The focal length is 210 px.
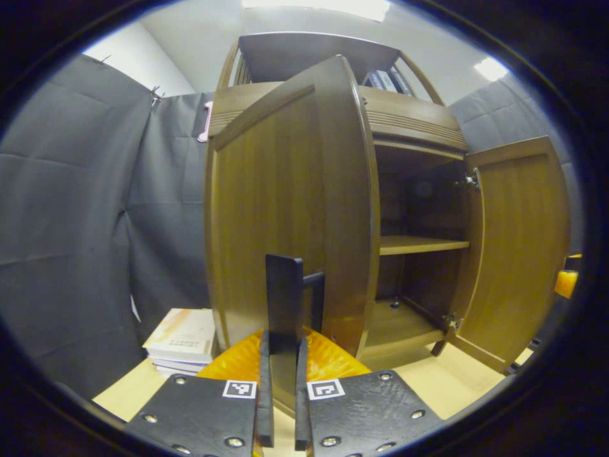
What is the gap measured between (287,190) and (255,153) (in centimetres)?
5.2

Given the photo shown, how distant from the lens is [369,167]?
97mm

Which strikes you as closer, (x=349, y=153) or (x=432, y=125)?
(x=349, y=153)

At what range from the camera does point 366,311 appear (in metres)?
0.100

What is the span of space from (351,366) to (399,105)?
0.272 meters

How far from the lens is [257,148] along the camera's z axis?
14.9 centimetres

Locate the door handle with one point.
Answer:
(286, 299)

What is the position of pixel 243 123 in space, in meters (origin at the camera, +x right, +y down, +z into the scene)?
(-0.053, -0.109, 0.156)

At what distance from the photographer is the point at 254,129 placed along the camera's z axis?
150 millimetres

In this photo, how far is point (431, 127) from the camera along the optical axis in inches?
7.13

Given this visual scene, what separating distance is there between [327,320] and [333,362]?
36 millimetres

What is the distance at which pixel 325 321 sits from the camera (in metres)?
0.112

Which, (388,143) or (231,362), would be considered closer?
(231,362)

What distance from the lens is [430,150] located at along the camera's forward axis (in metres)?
0.184

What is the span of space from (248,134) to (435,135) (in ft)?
0.690

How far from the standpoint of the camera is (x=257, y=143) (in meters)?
0.148

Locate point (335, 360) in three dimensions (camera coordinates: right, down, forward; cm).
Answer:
(1.7, 7.2, 7.9)
